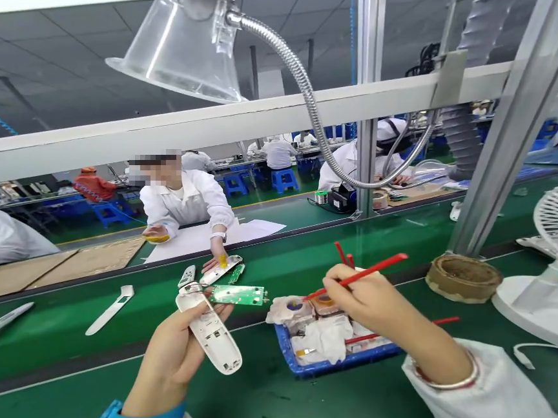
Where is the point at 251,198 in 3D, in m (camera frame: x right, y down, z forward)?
(-0.679, -0.341, 4.834)

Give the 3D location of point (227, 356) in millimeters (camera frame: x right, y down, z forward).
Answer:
(-61, 233, 223)

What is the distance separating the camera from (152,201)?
0.896 meters

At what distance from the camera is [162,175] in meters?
0.819

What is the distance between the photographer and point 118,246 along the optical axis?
2.867 feet

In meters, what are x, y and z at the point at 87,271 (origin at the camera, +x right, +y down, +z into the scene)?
(-0.714, 0.309, 0.689)

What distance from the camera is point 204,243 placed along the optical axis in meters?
0.792

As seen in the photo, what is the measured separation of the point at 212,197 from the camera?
879mm

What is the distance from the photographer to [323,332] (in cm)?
31.9

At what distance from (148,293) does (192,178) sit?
2.102 feet

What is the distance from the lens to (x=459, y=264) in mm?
451

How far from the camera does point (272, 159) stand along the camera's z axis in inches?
152.20

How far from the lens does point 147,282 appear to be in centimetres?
59.2

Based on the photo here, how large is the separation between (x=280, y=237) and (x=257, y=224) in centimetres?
17.4

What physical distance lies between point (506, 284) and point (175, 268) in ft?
2.754

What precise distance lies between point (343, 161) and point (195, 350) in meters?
1.302

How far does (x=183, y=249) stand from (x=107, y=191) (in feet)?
11.960
